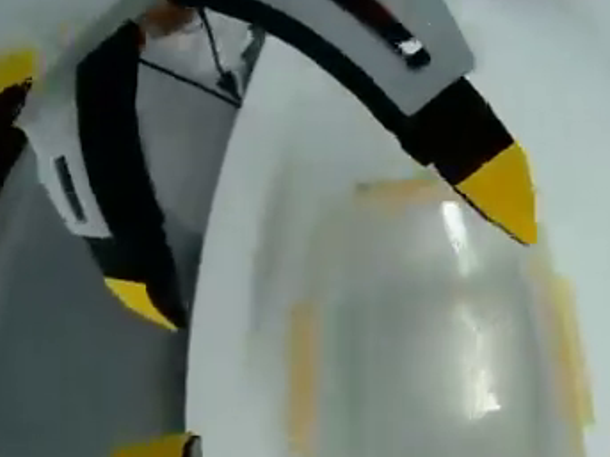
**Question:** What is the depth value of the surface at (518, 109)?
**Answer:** 0.264 metres

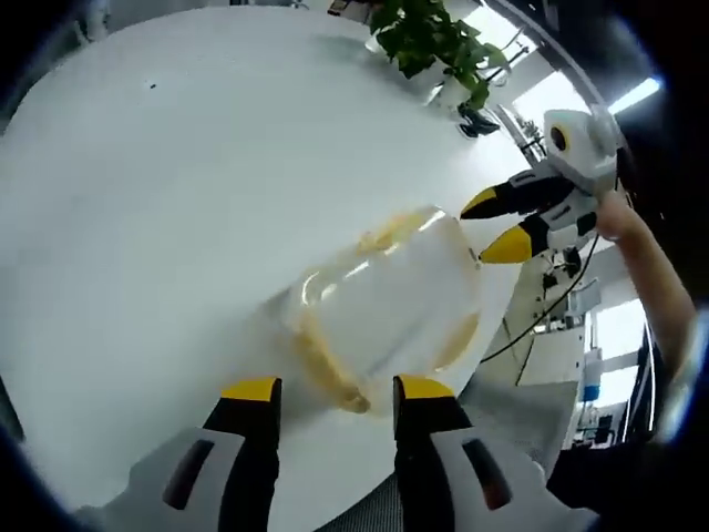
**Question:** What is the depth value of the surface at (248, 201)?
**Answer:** 0.200 metres

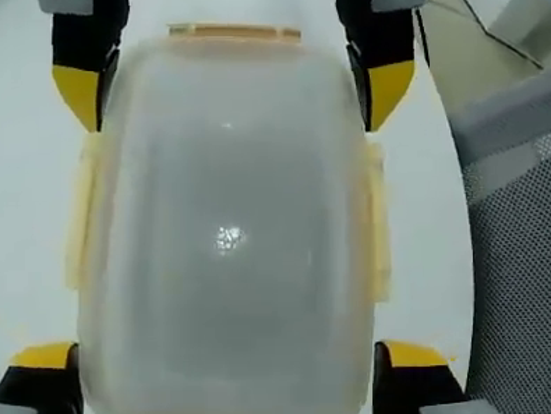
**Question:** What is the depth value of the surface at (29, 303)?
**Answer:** 0.140 metres

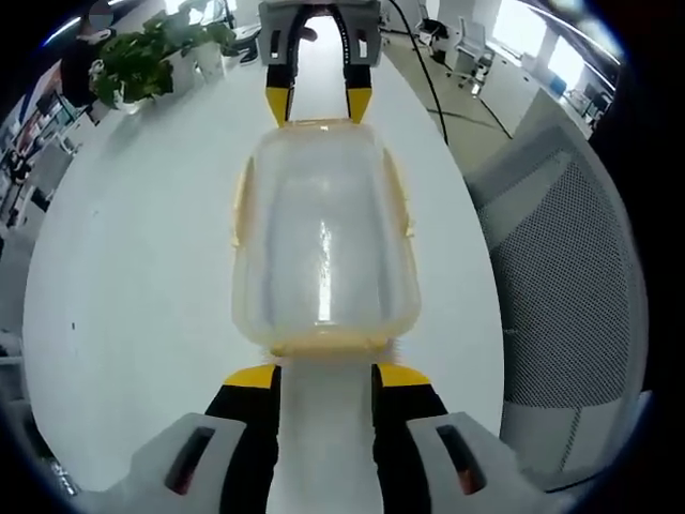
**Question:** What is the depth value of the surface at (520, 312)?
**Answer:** 0.196 metres

